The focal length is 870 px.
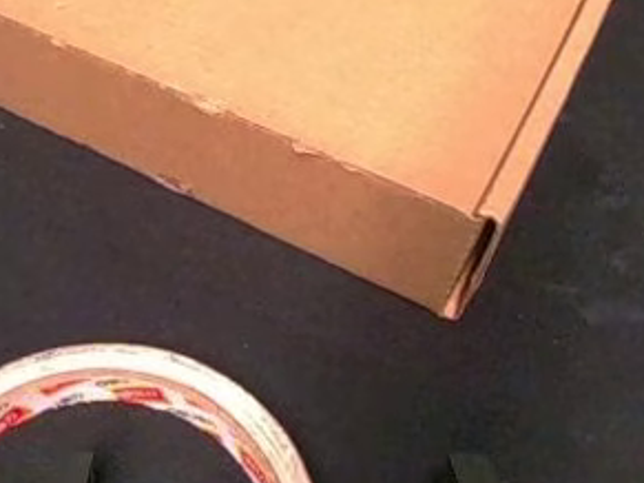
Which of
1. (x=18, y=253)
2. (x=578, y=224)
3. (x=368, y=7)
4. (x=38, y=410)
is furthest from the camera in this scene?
(x=368, y=7)

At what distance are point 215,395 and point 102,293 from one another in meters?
0.04

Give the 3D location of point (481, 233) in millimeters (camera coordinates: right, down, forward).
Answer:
(34, -2, 190)

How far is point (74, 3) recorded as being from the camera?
0.27 meters

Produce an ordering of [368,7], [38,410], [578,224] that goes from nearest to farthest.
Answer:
[38,410] < [578,224] < [368,7]

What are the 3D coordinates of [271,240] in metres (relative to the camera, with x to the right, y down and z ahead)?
(-0.013, 0.000, 0.223)

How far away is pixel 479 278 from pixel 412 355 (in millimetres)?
24

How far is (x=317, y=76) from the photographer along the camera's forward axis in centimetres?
25.9

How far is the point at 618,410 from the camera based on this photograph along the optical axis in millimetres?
206

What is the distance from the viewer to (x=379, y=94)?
0.26 metres

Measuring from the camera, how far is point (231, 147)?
0.20 metres

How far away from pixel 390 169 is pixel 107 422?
10.2 centimetres

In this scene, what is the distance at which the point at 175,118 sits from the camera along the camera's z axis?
20.6 cm

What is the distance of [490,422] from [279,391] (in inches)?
1.87

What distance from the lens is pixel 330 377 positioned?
203 millimetres

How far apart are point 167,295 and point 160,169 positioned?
0.04m

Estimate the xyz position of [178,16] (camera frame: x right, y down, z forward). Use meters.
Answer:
(-0.045, -0.070, 0.268)

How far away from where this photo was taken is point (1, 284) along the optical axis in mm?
208

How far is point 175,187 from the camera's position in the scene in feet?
0.75

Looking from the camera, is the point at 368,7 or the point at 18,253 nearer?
the point at 18,253

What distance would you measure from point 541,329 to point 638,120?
82mm

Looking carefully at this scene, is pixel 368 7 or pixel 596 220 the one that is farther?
pixel 368 7
